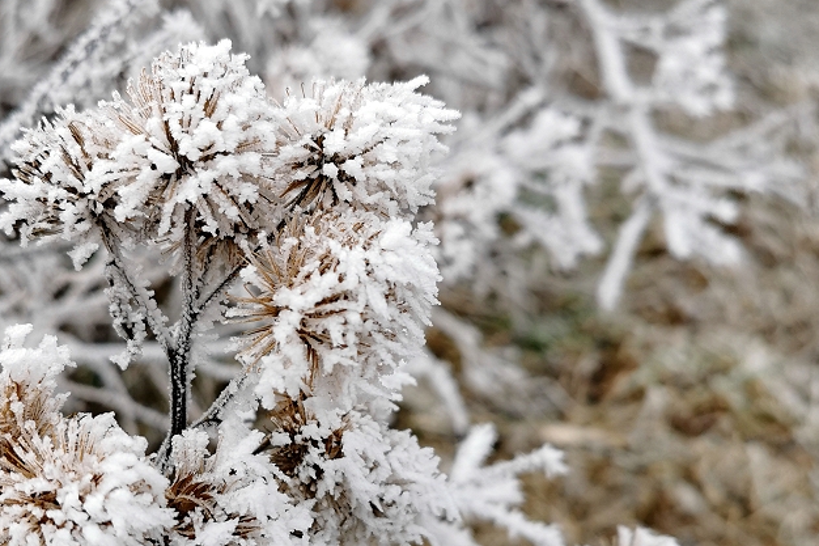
distance from camera to the cluster of frosted blooms at (223, 155)	151mm
